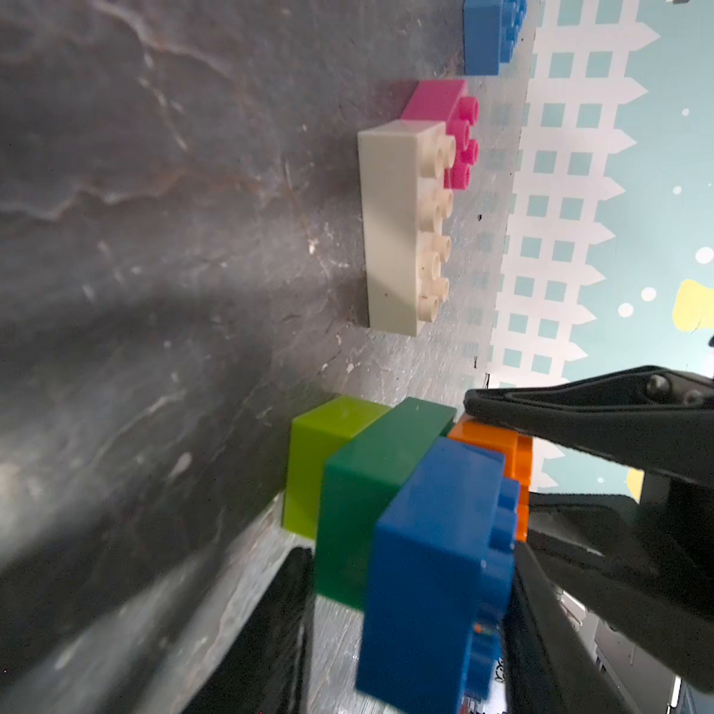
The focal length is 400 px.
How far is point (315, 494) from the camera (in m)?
0.111
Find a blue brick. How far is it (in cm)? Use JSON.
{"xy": [445, 529], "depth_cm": 8.3}
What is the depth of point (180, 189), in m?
0.065
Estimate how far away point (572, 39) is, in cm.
55.5
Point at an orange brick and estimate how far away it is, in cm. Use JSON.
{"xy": [500, 440], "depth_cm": 13.5}
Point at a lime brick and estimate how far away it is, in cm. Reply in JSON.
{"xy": [326, 427], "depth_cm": 11.1}
